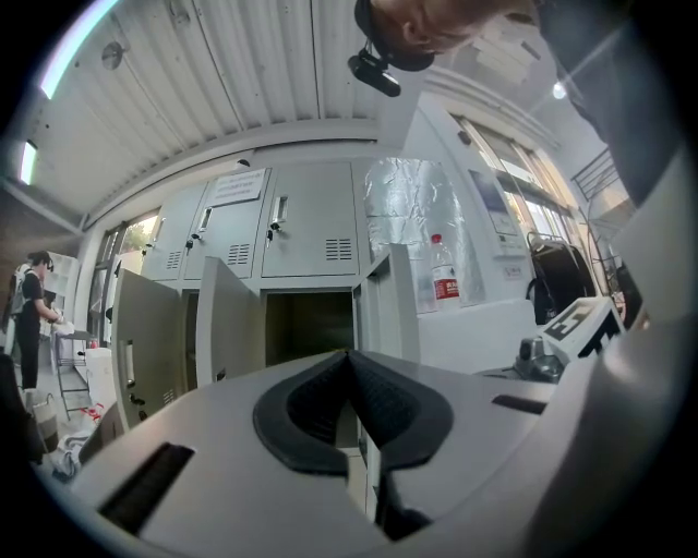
What depth would a depth sensor at the camera report for pixel x=486, y=206? Answer in a sentence.
It's about 41.6 inches away.
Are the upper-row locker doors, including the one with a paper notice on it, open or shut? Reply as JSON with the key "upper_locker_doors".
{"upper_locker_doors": "shut"}
depth check: pixel x=214, y=293 beyond pixel x=264, y=350?
nope
Check: the lockers at x=293, y=235 nearer than 11 inches to camera?
nope
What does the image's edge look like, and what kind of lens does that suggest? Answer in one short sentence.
The corners are dark and straight lines look curved, which suggests a fisheye lens.
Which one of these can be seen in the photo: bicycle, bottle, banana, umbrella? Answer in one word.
Bottle
Distance from the lockers at x=293, y=235 to pixel x=284, y=160? Tell me briefly.
Roughly 43.4 inches in a straight line.
